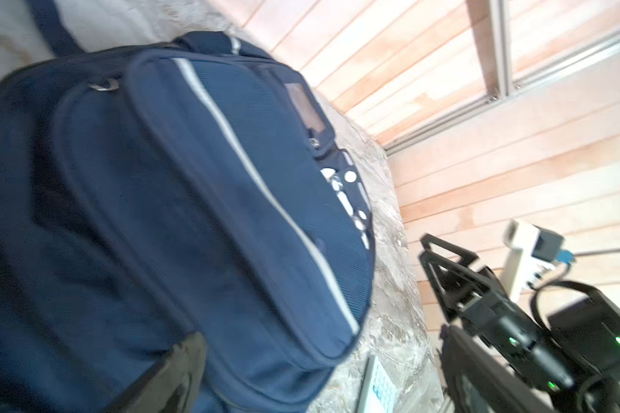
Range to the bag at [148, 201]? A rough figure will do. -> ~5 in
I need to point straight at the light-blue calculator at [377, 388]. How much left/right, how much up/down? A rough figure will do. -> right: 4 in, down: 14 in
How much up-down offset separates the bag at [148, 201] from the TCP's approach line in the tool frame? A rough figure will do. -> up: 1 in
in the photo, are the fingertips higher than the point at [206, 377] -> yes
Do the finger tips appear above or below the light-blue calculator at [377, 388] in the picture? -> above
